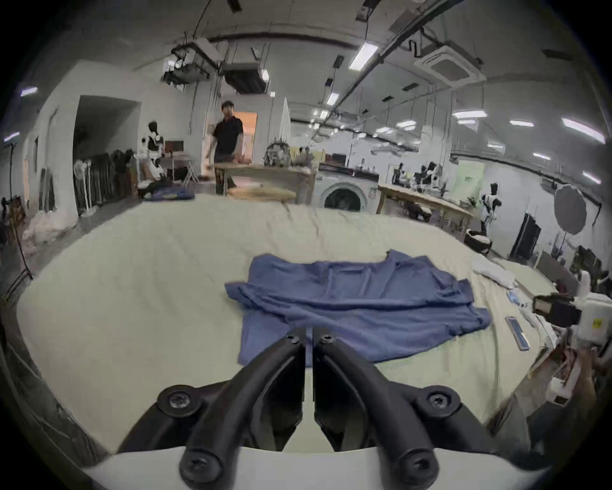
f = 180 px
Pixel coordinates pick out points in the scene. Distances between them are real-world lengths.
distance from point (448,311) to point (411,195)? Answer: 1.56 meters.
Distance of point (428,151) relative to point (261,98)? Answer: 6.20 meters.
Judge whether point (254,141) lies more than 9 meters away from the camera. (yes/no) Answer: No.
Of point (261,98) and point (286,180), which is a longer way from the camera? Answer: Point (261,98).
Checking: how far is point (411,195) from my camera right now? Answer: 1.59 meters.
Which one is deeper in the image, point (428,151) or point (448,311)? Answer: Point (428,151).
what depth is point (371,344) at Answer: 0.28 meters.
